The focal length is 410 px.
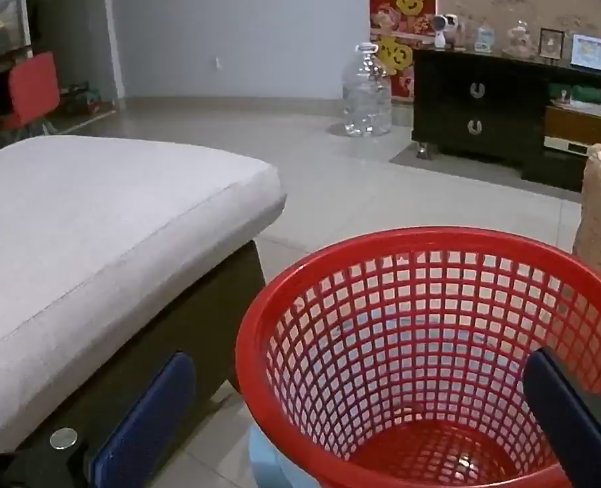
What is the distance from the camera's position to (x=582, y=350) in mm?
197

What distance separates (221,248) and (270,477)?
0.829 feet

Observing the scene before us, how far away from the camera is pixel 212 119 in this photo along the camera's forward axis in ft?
7.917

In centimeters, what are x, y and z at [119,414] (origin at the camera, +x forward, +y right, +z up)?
(7.9, -4.1, -3.7)

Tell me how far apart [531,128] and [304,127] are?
113.9cm

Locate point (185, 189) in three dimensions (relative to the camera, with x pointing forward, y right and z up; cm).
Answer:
(45.9, -13.3, 6.1)

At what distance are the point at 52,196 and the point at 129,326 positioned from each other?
24.1 centimetres

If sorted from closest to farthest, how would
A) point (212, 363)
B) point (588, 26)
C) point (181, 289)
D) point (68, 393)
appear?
point (68, 393) → point (181, 289) → point (212, 363) → point (588, 26)

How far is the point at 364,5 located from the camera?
5.845 feet

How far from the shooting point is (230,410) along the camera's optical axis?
27.26 inches

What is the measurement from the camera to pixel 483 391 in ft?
0.926

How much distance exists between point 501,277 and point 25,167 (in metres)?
0.743

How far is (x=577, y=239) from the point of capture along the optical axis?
1.808 ft

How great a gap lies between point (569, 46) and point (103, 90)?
11.911ft

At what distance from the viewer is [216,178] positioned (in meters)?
0.482

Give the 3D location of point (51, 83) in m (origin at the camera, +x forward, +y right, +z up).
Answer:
(1.859, -1.409, 0.860)

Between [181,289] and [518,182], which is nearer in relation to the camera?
[181,289]

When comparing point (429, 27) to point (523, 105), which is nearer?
point (523, 105)

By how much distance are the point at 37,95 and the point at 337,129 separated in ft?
5.328

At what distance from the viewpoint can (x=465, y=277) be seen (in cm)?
28.0

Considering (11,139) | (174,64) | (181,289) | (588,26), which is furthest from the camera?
(174,64)

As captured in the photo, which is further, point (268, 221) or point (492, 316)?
point (268, 221)

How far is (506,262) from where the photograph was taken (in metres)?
0.262
